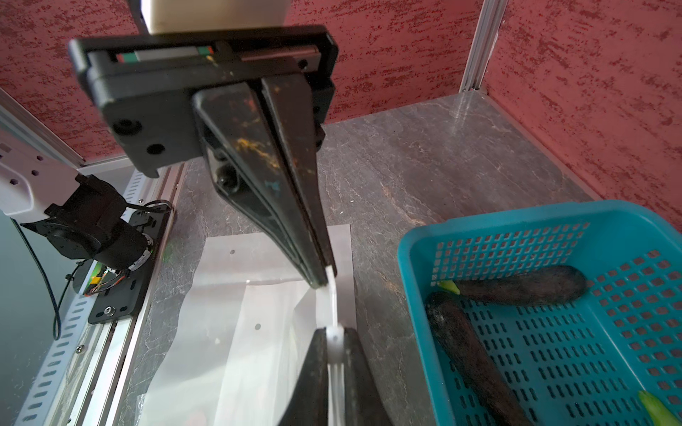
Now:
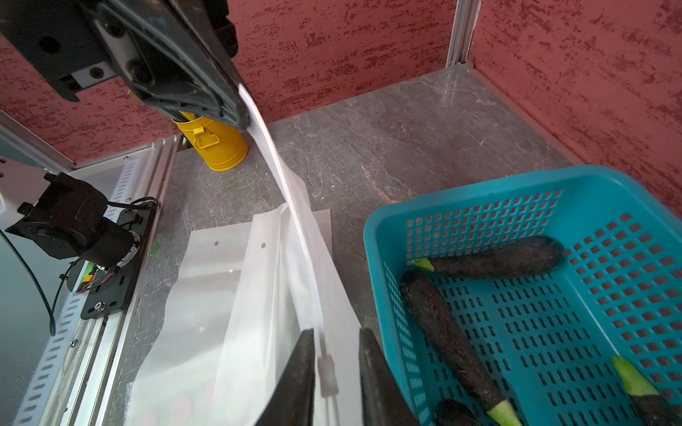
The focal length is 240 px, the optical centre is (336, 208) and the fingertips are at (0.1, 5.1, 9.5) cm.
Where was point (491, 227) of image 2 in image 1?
[517, 254]
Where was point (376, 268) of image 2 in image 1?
[413, 291]
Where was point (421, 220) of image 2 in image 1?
[452, 244]
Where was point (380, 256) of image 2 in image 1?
[415, 278]
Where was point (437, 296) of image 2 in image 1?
[465, 321]
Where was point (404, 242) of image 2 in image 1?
[432, 264]
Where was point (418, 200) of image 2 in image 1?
[450, 224]
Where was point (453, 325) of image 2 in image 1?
[482, 351]
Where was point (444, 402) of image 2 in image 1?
out of view
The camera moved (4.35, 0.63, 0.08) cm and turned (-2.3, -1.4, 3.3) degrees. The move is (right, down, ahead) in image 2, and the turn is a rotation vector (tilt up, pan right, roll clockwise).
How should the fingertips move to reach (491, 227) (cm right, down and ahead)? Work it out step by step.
Match in image 1: (517, 254)
Lens distortion: small
With the camera's turn undone = (517, 254) rotated by (2.3, 1.4, -3.3) degrees = (527, 234)
Shift in x = 527 - 491 = 36 px
Pixels from centre = 527 - 336 = 191 px
Depth = (focal length · move right - pixels from centre · move ahead) / shift = (240 · 4.35 - 191 · 0.08) / 36 = (1044 - 15.28) / 36 = 1028.72 / 36 = 28.6 cm
Right of the camera = (x - centre x) · depth / focal length = (491 - 336) · 28.6 / 240 = 18.5 cm
Down from the camera = (y - centre y) · depth / focal length = (227 - 208) · 28.6 / 240 = 2.3 cm
Offset = (right, down, depth) - fingertips = (18.5, 2.3, 28.6) - (0.1, 5.1, 9.5) = (18.4, -2.8, 19.1) cm
Would closing now pinch that exact spot? no
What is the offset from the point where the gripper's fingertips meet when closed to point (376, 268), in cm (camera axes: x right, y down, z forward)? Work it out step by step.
Match in image 1: (413, 291)
Lens distortion: small
With the camera's turn undone = (413, 291) rotated by (2.3, 1.4, -3.3) degrees = (423, 276)
Shift in x = 423 - 376 = 47 px
Pixels from centre = 423 - 336 = 87 px
Depth = (focal length · move right - pixels from centre · move ahead) / shift = (240 · 4.35 - 87 · 0.08) / 47 = (1044 - 6.96) / 47 = 1037.04 / 47 = 22.1 cm
Right of the camera ≈ 3.6 cm
Down from the camera ≈ 5.1 cm
Offset = (right, down, depth) - fingertips = (3.6, 5.1, 22.1) - (0.1, 5.1, 9.5) = (3.5, 0.0, 12.6) cm
Would closing now pinch that exact spot? no
